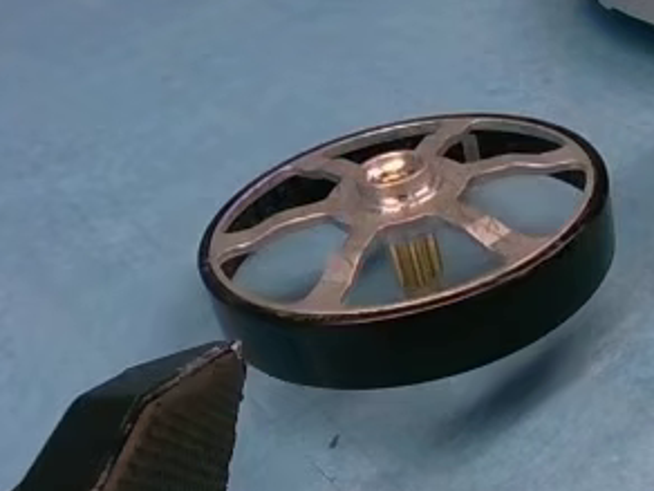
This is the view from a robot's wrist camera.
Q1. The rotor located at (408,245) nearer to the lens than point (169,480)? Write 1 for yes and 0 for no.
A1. 0

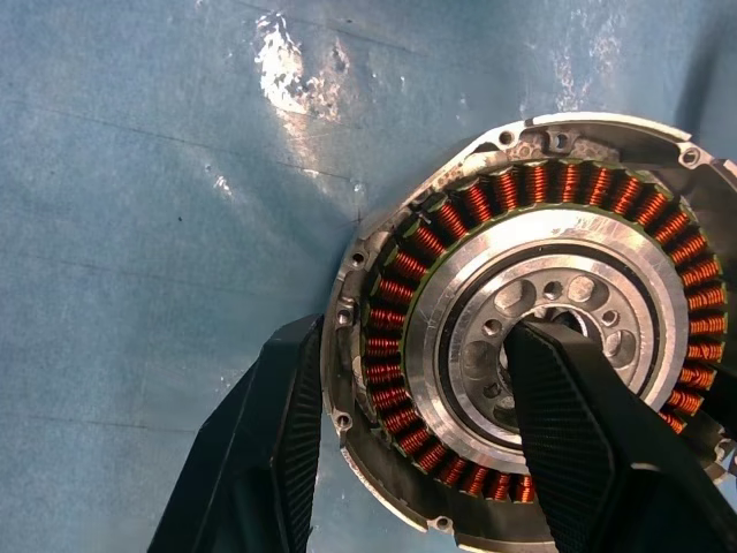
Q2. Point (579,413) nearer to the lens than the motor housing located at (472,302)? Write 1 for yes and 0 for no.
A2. 1

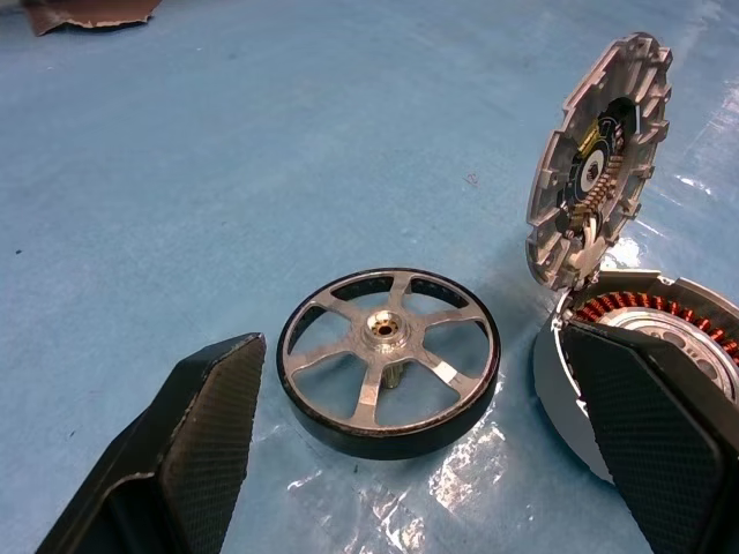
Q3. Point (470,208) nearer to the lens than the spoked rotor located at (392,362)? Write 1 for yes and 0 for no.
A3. 0

